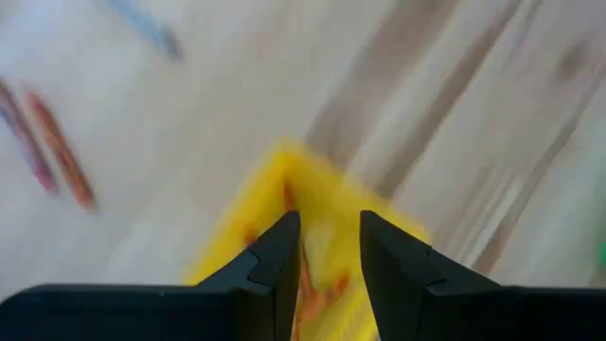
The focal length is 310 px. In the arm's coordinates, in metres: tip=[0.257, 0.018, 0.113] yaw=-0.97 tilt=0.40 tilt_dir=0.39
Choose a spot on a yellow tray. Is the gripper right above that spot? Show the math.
Yellow tray: at (297, 179)
Going straight down, the gripper lands at: (304, 204)
Error right in the image ≈ -0.006 m
Error up in the image ≈ 0.020 m
Image right, in the arm's axes = (cos(yaw), sin(yaw)) = (cos(-0.97), sin(-0.97)) = (0.565, -0.825)
Image up, in the arm's axes = (-sin(yaw), cos(yaw)) = (0.825, 0.565)
Move = error right × image right + error up × image up = -0.006 × (0.565, -0.825) + 0.020 × (0.825, 0.565) = (0.013, 0.016) m
Target = tip + move = (0.257, 0.018) + (0.013, 0.016) = (0.270, 0.034) m
Distance to move = √(0.013² + 0.016²) = 0.021 m
Lined up (within 0.02 m)? 0.021 ≥ 0.02, so no
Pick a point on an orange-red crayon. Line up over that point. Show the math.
Orange-red crayon: at (55, 141)
Going straight down, the gripper lands at: (304, 204)
Error right in the image ≈ -0.182 m
Error up in the image ≈ 0.047 m
Image right, in the arm's axes = (cos(yaw), sin(yaw)) = (cos(-0.97), sin(-0.97)) = (0.565, -0.825)
Image up, in the arm's axes = (-sin(yaw), cos(yaw)) = (0.825, 0.565)
Move = error right × image right + error up × image up = -0.182 × (0.565, -0.825) + 0.047 × (0.825, 0.565) = (-0.064, 0.177) m
Target = tip + move = (0.257, 0.018) + (-0.064, 0.177) = (0.193, 0.195) m
Distance to move = √((-0.064)² + 0.177²) = 0.188 m
Lined up to begin with (within 0.02 m)? 0.188 ≥ 0.02, so no
